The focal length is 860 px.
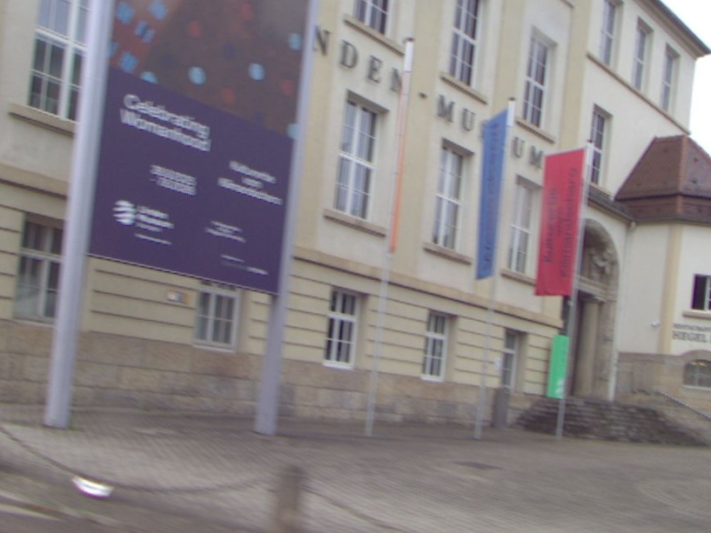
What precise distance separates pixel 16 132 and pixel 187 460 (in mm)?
7649

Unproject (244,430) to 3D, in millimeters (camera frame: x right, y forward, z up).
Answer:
(-2005, 15345, -2872)

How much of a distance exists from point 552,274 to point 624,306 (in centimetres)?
1144

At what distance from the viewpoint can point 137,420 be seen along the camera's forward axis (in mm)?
14817

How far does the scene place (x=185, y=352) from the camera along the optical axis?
18049 mm

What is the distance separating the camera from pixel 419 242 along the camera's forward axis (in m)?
24.3

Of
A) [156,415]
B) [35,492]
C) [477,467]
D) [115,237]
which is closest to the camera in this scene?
[35,492]

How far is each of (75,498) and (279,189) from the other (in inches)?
339

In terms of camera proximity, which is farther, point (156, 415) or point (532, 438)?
point (532, 438)

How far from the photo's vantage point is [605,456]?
19.5 m

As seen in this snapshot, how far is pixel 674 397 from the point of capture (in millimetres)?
33565

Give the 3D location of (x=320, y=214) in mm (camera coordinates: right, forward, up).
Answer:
(-864, 21514, 1204)

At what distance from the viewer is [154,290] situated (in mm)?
17562

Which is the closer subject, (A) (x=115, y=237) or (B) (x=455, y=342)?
(A) (x=115, y=237)

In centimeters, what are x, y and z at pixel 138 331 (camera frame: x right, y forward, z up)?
(-441, 1727, -127)

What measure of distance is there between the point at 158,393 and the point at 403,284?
8545mm

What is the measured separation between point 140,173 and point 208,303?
6.30 meters

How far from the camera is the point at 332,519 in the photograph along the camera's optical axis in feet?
27.3

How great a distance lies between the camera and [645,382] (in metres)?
34.0

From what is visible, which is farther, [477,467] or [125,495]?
[477,467]

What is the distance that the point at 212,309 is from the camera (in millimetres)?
19302

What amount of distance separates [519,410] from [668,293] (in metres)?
9.73

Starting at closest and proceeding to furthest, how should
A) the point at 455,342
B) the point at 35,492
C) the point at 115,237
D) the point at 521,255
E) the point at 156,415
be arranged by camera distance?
the point at 35,492 → the point at 115,237 → the point at 156,415 → the point at 455,342 → the point at 521,255
